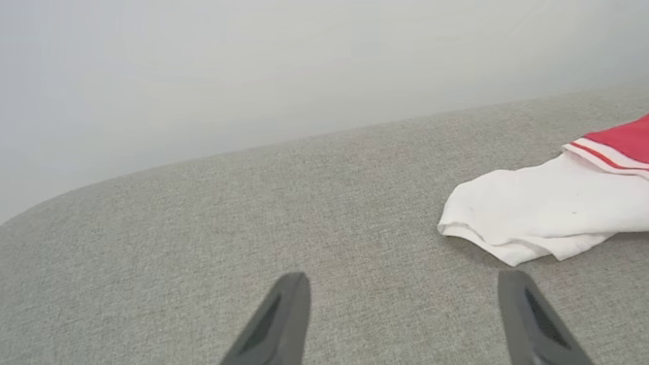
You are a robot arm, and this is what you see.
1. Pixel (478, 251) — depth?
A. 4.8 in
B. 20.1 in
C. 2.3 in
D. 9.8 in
D
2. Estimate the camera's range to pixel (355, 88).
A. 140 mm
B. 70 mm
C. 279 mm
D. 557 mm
D
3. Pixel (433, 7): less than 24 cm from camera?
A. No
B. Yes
A
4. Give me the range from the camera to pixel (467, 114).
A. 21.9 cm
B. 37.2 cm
B
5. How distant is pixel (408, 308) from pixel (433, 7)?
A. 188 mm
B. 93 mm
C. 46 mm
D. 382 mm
D
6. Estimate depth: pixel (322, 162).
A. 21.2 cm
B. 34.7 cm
B
